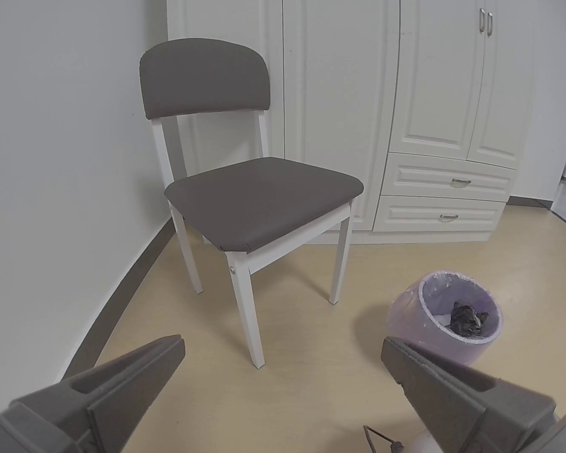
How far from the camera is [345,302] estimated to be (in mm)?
737

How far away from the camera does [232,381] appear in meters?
0.504

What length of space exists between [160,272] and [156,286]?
0.276ft

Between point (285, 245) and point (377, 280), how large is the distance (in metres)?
0.594

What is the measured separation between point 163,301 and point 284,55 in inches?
37.69

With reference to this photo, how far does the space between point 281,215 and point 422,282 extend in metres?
0.403

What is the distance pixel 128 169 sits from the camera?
0.759m

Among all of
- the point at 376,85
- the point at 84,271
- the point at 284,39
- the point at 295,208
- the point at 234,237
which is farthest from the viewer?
the point at 376,85

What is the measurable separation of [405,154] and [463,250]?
0.641 metres

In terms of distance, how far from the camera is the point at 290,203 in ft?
1.338

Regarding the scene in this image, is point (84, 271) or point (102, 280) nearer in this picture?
point (84, 271)

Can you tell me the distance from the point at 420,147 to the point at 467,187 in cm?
35.0

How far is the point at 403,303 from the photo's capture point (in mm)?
486

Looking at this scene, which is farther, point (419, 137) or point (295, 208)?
point (419, 137)

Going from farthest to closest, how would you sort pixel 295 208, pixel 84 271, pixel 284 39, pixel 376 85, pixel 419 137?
pixel 419 137 > pixel 376 85 > pixel 284 39 > pixel 84 271 > pixel 295 208

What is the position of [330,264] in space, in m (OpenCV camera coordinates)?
(0.199, 0.159, 0.919)

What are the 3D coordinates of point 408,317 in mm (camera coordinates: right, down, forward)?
(295, 211, 453)

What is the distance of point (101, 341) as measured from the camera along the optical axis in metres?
0.535

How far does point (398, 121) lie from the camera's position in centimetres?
72.4

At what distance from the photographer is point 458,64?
58.2 centimetres

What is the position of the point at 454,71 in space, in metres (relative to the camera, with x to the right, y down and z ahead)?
(0.647, -0.589, 0.601)

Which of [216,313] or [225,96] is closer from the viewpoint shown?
[225,96]

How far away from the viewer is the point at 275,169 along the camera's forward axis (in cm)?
58.6
